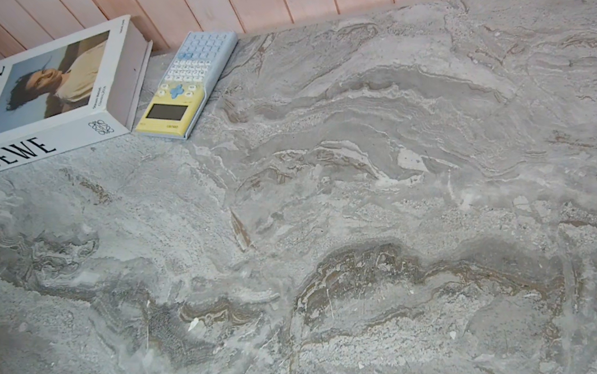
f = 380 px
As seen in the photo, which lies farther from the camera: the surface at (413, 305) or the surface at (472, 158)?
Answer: surface at (472, 158)
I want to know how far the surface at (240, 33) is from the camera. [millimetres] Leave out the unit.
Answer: 621
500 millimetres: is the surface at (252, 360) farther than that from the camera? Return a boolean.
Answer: false
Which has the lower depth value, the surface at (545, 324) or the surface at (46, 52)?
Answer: surface at (545, 324)
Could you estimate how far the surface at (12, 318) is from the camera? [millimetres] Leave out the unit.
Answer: 479
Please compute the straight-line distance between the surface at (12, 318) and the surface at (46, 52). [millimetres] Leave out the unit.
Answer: 379
